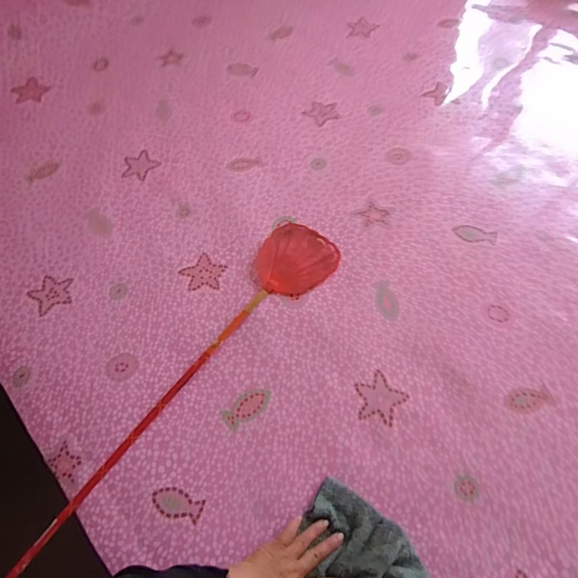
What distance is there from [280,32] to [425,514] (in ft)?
3.624

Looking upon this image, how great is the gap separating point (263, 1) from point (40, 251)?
34.60 inches

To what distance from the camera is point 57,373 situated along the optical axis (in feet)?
2.316

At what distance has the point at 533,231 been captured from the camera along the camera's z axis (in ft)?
2.632

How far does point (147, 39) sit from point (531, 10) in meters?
0.971

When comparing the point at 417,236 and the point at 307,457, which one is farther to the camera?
the point at 417,236

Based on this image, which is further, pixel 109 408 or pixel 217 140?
pixel 217 140

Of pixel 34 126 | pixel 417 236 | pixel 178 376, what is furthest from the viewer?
pixel 34 126

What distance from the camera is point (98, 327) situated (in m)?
0.746

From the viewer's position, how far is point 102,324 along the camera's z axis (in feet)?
2.456

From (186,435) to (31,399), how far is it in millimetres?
259

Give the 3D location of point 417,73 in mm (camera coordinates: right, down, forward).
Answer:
(297, -496, 1041)

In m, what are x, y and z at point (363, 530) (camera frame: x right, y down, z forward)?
(0.097, 0.314, 0.568)

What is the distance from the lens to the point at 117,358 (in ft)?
2.347

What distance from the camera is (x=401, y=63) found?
1064 mm

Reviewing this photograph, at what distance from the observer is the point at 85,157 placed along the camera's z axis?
0.945m

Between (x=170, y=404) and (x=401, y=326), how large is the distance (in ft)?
1.278

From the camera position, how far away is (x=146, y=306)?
76.5 centimetres

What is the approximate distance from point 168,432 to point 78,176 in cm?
58.2

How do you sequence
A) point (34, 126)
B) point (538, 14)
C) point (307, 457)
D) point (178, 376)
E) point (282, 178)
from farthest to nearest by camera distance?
point (538, 14)
point (34, 126)
point (282, 178)
point (178, 376)
point (307, 457)

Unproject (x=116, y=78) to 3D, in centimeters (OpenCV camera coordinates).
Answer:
(-41.0, -49.9, 106.4)

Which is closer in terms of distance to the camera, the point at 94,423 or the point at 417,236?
the point at 94,423

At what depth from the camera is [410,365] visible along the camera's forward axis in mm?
696
